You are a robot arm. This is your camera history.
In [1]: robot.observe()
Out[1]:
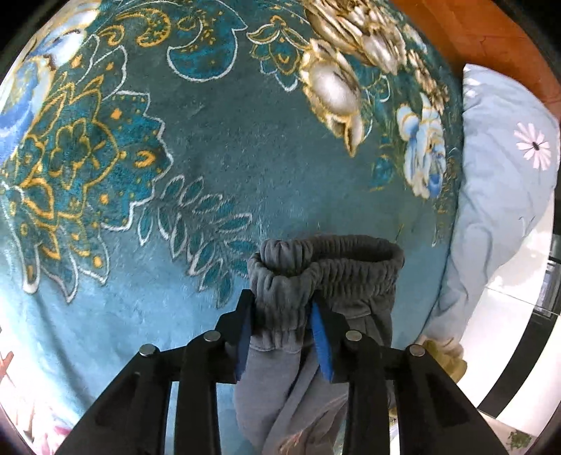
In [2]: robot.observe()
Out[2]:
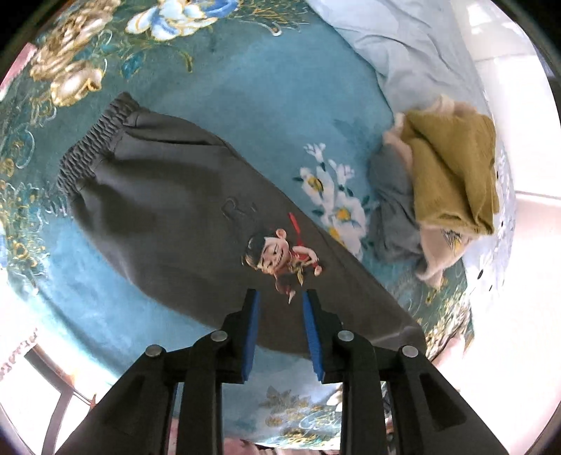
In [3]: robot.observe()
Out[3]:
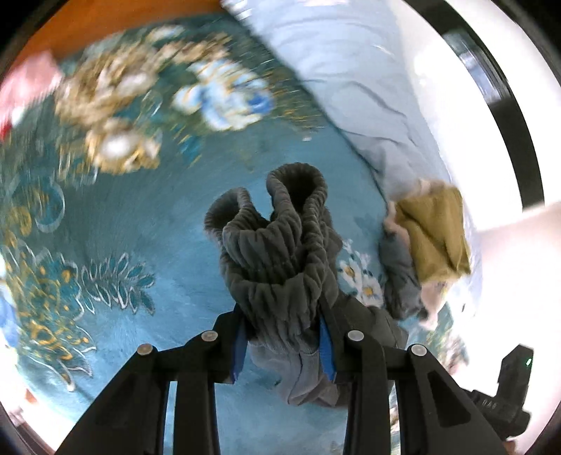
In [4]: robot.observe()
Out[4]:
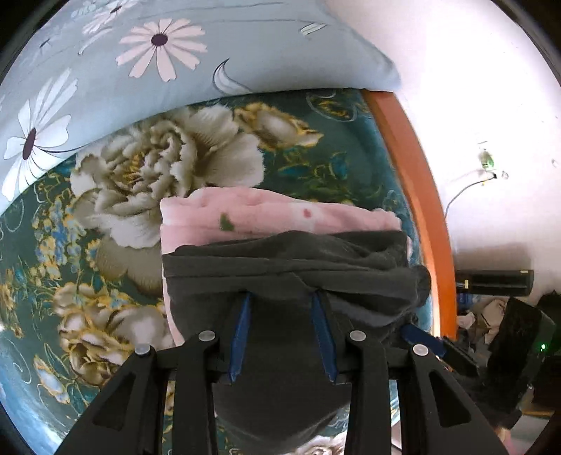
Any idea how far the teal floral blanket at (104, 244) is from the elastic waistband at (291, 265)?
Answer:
~228 mm
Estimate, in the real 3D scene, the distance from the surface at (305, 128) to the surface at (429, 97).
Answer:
~1145 mm
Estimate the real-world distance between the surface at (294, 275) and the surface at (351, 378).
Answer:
~64 mm
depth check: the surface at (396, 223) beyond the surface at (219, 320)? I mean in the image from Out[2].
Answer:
Yes
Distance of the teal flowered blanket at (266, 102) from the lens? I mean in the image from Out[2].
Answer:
~250 mm
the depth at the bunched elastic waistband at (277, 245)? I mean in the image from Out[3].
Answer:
~91 mm
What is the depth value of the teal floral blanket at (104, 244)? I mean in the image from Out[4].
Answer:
~194 mm
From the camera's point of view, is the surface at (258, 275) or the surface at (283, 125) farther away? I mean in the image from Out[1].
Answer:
The surface at (283, 125)
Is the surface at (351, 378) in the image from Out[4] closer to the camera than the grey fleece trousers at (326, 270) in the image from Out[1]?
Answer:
Yes
